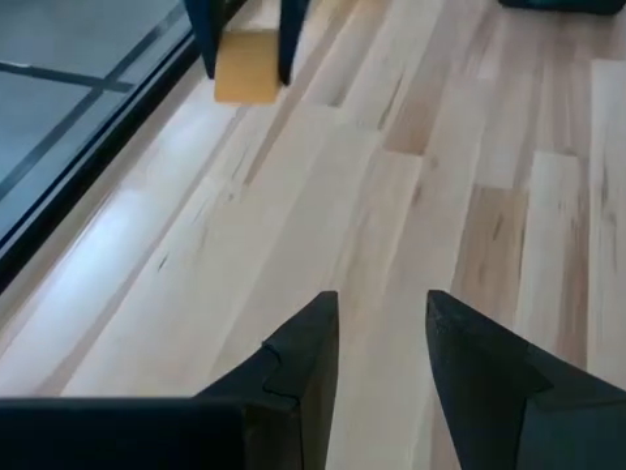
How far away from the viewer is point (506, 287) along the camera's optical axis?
27.4 centimetres

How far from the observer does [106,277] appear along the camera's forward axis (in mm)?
324

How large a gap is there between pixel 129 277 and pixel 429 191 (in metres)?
0.236

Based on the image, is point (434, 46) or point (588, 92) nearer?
point (588, 92)

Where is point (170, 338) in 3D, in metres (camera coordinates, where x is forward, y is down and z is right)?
(0.290, 0.069, -0.095)

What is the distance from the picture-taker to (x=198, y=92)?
441 mm

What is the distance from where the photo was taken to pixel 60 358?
292mm

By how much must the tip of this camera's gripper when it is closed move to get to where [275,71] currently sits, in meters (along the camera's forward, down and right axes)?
(0.115, -0.105, -0.038)

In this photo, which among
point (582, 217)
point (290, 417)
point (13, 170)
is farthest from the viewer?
point (13, 170)

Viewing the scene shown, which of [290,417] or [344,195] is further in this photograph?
[344,195]

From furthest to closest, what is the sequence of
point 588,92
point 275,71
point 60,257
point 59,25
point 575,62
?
point 59,25 → point 575,62 → point 588,92 → point 60,257 → point 275,71

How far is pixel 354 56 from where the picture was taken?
44.3 centimetres

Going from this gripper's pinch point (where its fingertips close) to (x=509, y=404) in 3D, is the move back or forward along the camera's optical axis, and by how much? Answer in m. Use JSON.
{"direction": "back", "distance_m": 0.047}

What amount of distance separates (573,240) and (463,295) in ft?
0.305

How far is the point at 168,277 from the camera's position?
1.039 feet

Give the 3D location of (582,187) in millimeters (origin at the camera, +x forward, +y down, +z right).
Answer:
(311, -37, 209)

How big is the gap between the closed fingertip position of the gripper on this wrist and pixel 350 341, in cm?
16.9

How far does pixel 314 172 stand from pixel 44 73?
2345 millimetres

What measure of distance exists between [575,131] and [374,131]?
0.173 metres

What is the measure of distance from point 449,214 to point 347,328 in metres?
0.118

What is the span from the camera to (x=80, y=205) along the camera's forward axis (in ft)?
1.219

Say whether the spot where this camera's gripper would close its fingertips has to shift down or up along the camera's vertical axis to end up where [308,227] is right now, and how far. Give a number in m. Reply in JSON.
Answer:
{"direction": "up", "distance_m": 0.026}

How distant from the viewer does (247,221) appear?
1.103ft

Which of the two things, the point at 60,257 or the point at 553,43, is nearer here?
the point at 60,257

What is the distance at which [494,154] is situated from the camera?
1.119ft

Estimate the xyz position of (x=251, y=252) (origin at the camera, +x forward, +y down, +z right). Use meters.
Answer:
(0.320, 0.013, -0.045)

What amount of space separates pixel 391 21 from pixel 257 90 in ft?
1.058
